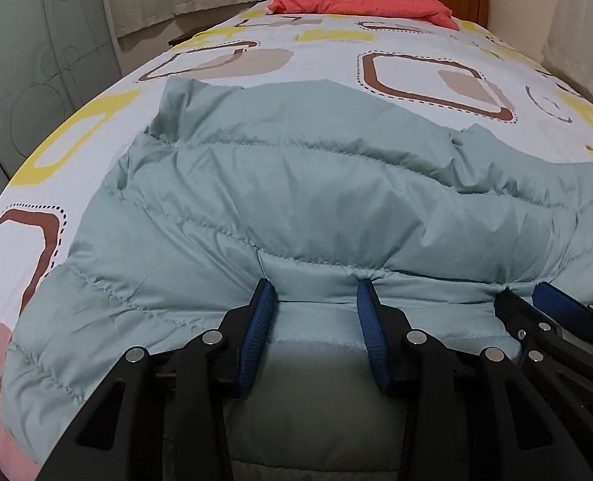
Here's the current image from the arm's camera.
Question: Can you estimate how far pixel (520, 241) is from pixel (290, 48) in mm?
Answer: 514

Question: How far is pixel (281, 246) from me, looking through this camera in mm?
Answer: 118

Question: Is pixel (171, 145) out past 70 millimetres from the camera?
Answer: Yes

